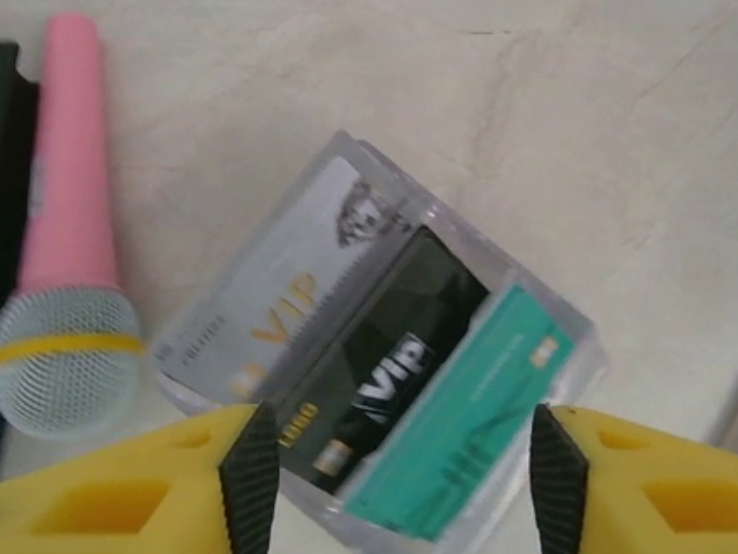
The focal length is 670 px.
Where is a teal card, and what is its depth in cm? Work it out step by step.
Pixel: (478, 408)
Edges: (387, 526), (546, 313)
Apparent size = √((546 − 387)² + (526 − 313)²) = 266 px
Physical size ≈ 8.7 cm
Depth = focal length × physical size ÷ apparent size = 670 × 8.7 ÷ 266 = 21.9 cm
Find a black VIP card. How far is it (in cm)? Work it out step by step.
Pixel: (392, 365)
Edges: (291, 471), (459, 262)
Apparent size = √((459 − 291)² + (471 − 262)²) = 268 px
Physical size ≈ 8.6 cm
Depth = focal length × physical size ÷ apparent size = 670 × 8.6 ÷ 268 = 21.5 cm
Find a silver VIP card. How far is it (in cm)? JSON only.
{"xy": [265, 297], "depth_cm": 21.3}
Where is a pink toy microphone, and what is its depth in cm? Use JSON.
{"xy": [65, 237], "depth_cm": 25.1}
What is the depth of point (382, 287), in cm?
21.5
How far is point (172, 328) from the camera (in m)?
0.199
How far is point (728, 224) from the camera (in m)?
0.272
